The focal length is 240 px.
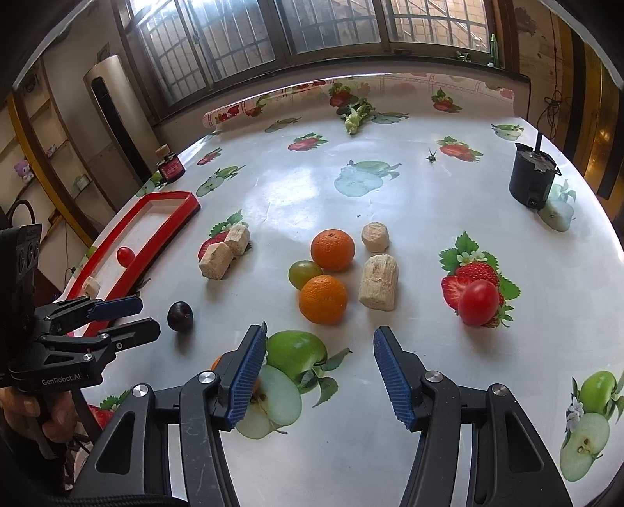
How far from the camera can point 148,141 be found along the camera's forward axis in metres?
1.44

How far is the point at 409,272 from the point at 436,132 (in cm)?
32.5

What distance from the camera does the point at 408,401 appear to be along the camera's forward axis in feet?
0.22

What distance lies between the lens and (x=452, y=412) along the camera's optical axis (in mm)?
56

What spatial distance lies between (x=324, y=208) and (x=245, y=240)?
0.09 meters

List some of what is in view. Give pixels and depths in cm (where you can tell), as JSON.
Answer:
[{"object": "green fruit", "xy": [304, 272], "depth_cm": 18.7}, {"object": "black pot", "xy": [532, 179]}]

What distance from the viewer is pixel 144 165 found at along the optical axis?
1.47 m

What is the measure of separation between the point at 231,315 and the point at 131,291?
189mm

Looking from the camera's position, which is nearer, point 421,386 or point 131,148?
point 421,386

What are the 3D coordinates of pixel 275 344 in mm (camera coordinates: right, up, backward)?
(-33, -58, -175)

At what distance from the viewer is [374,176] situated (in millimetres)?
284

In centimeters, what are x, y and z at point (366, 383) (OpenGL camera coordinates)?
(3.2, -7.6, -14.4)

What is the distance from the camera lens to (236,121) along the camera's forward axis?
59.0 centimetres

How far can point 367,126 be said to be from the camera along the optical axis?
402 millimetres

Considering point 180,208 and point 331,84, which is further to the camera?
point 331,84

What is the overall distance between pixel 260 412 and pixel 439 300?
0.16m

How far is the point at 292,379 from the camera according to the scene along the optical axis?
0.512 feet

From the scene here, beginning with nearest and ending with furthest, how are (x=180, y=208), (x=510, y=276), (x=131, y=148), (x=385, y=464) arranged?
(x=385, y=464)
(x=510, y=276)
(x=180, y=208)
(x=131, y=148)
